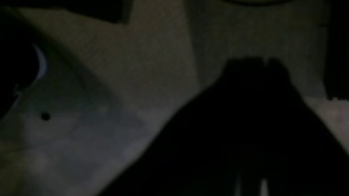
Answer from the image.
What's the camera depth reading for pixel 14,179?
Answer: 118.6 cm
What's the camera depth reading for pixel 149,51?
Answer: 76.2 cm
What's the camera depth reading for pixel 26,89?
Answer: 91.9 cm
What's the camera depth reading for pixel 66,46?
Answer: 80.9 cm
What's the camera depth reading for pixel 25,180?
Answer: 117.8 cm
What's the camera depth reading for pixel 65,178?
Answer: 112.5 cm
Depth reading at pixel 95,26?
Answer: 75.7 cm
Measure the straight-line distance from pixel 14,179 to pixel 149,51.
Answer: 70.8 cm
